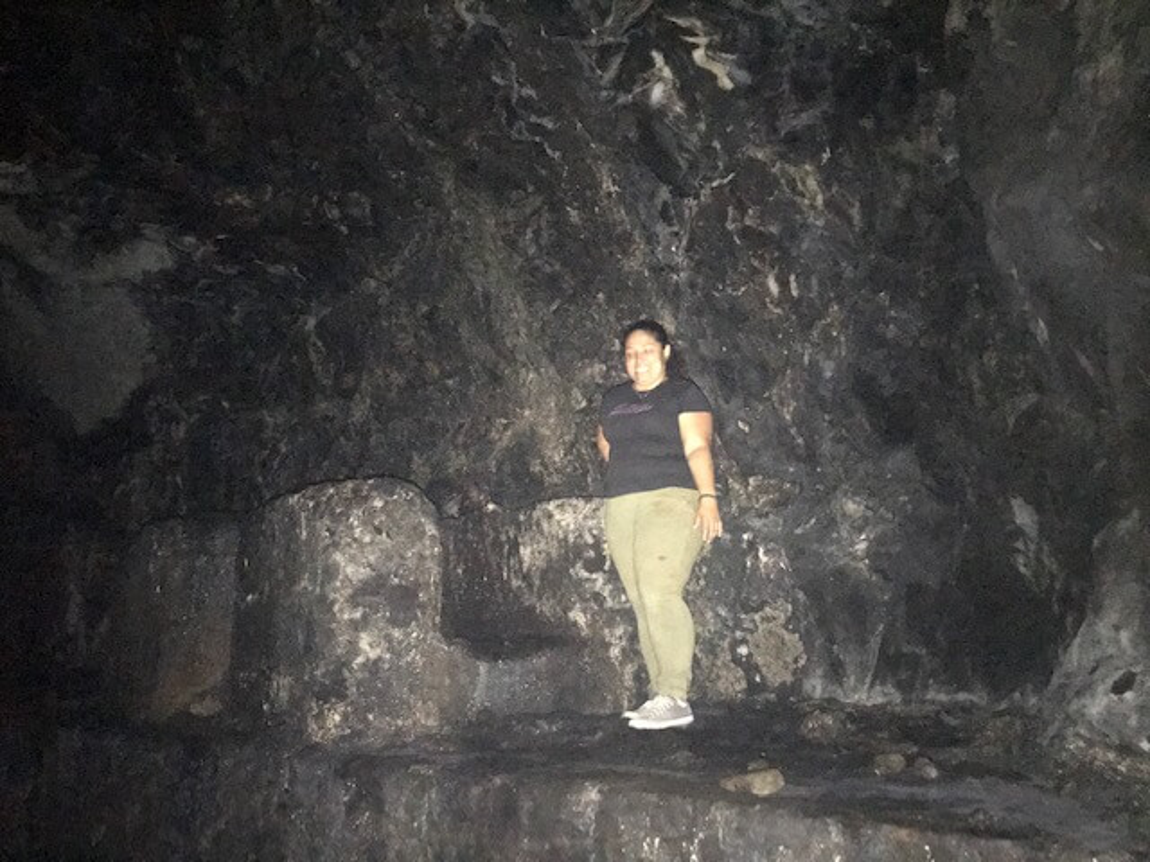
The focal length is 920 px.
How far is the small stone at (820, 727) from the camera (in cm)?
402.7
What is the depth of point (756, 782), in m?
3.242
